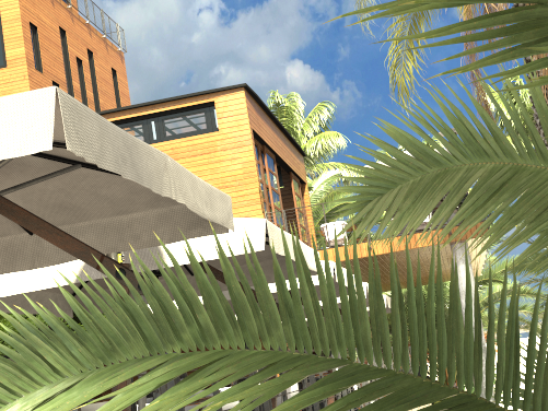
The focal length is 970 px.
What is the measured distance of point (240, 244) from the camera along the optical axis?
653 cm

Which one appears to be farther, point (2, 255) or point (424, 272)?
point (424, 272)

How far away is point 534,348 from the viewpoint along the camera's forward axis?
174 cm

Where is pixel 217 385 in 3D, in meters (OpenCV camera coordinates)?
(-0.10, 0.33, 1.75)

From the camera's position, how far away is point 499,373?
1718 millimetres

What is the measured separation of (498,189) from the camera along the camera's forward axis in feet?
8.64

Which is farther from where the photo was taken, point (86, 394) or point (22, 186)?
point (22, 186)

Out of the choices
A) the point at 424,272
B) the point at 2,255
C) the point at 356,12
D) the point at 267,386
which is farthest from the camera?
the point at 424,272

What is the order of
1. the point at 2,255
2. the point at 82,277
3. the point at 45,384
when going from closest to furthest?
the point at 45,384 < the point at 2,255 < the point at 82,277

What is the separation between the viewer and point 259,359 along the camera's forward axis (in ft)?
6.01

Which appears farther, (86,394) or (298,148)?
(298,148)

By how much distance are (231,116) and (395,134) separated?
18.3 m

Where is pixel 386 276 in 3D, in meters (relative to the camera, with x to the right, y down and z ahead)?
(3.03, 1.89, 25.85)

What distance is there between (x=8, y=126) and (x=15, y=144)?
0.07 metres

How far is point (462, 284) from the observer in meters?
20.4

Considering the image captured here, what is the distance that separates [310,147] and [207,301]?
140ft

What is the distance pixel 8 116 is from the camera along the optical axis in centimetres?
326

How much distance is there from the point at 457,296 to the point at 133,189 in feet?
12.3

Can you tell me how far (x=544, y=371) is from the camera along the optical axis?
1.69 meters

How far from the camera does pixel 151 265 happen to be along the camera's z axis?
6631 millimetres

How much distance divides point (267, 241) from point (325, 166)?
3852 centimetres

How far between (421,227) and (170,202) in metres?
17.1

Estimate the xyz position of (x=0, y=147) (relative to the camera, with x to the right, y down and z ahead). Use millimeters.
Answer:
(-892, -189, 3251)
